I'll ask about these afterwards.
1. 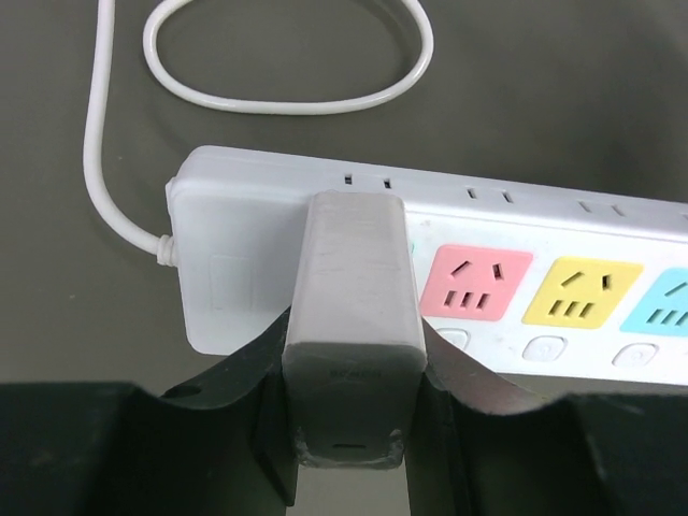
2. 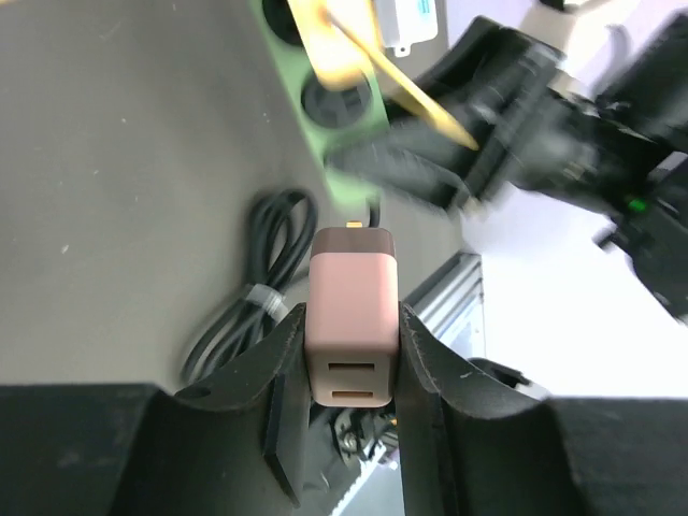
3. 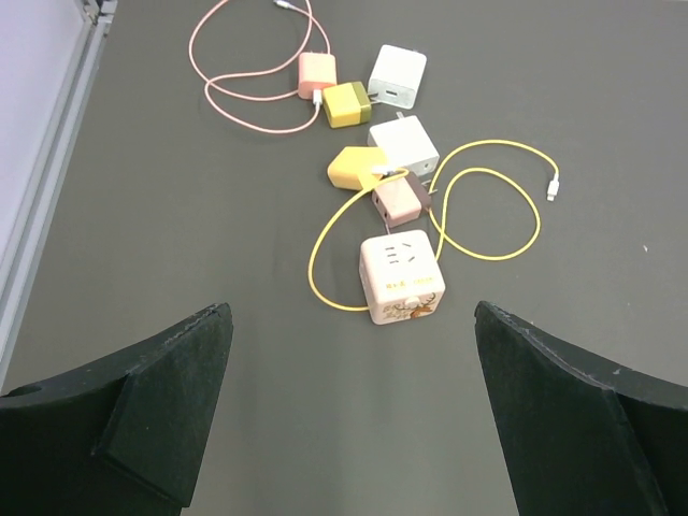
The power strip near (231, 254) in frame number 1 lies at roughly 13.9 cm from the camera.
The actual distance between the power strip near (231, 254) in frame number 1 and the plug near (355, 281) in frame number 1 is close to 5.7 cm.
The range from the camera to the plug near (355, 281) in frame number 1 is 10.0 cm.
